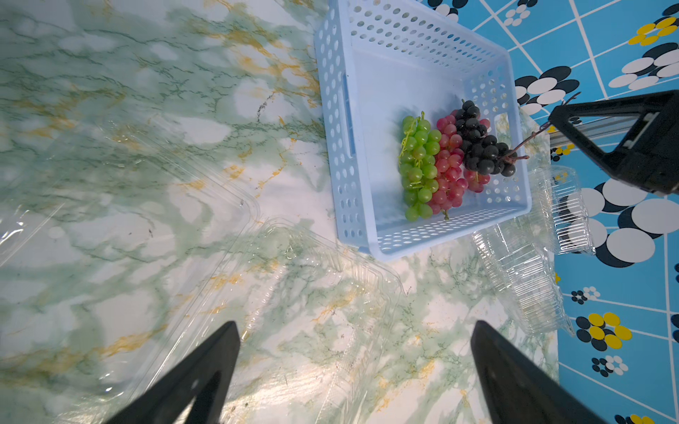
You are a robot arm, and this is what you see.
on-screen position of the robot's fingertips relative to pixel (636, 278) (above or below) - below
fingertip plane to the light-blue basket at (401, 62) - 13.9 in
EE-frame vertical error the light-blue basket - 3.9 in up
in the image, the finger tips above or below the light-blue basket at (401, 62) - below
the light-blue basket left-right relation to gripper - right
